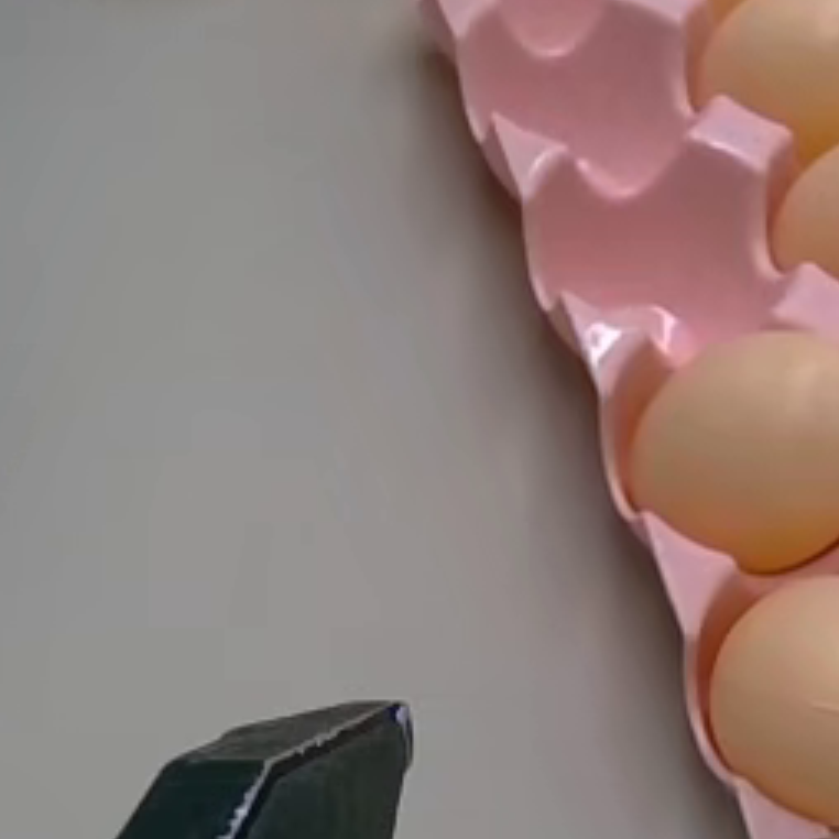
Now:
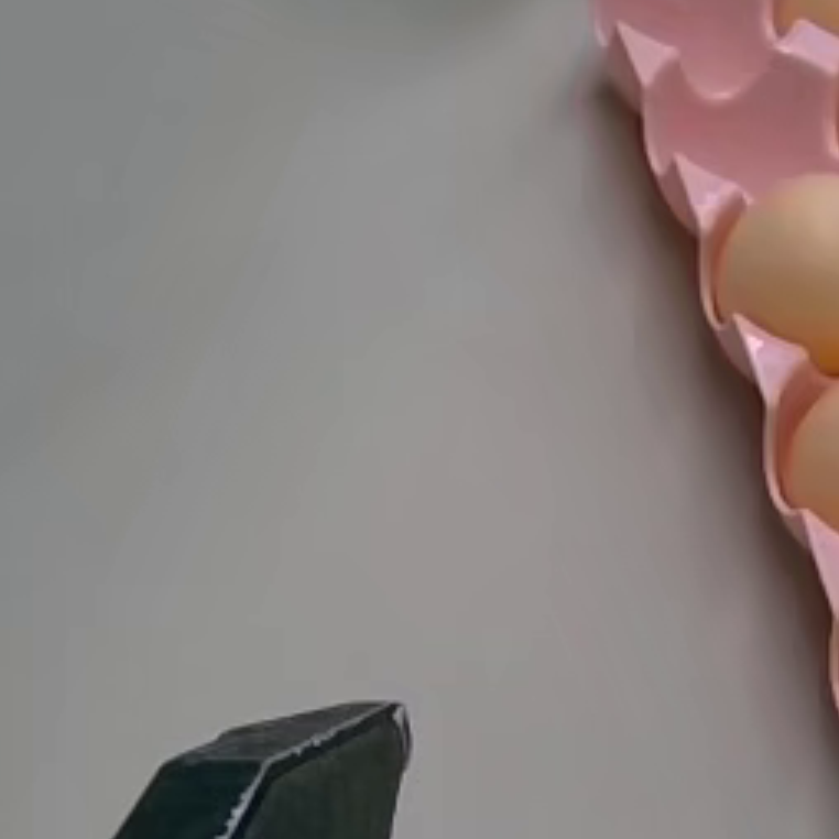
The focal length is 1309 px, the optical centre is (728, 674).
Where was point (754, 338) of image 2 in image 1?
[584, 318]
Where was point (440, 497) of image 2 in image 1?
[228, 518]
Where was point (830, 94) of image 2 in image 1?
[678, 46]
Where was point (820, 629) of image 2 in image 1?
[674, 652]
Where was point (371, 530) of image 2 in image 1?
[143, 560]
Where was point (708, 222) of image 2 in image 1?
[531, 189]
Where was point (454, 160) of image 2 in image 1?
[252, 134]
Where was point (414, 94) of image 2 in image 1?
[206, 62]
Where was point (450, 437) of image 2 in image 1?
[242, 448]
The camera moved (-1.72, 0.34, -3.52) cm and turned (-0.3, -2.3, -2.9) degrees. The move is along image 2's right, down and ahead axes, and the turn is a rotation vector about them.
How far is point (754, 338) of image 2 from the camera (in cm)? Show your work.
Match in image 1: (584, 318)
Lens distortion: small
With the camera's turn undone = (584, 318) rotated by (0.3, 2.3, 2.9) degrees = (655, 306)
Parallax in x = 655 - 754 = -99 px
Pixels from centre = 655 - 728 = -73 px
Depth = (focal length · move right - pixels from centre · move ahead) / parallax = (1309 · (-1.72) - (-73) · (-3.52)) / (-99) = (-2251.48 - 256.96) / (-99) = -2508.44 / (-99) = 25.3 cm
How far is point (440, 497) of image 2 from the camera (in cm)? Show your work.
Match in image 1: (228, 518)
Lens distortion: small
With the camera's turn undone = (228, 518) rotated by (0.3, 2.3, 2.9) degrees = (296, 490)
Parallax in x = 296 - 440 = -144 px
Pixels from centre = 296 - 728 = -432 px
Depth = (focal length · move right - pixels from centre · move ahead) / parallax = (1309 · (-1.72) - (-432) · (-3.52)) / (-144) = (-2251.48 - 1520.64) / (-144) = -3772.12 / (-144) = 26.2 cm
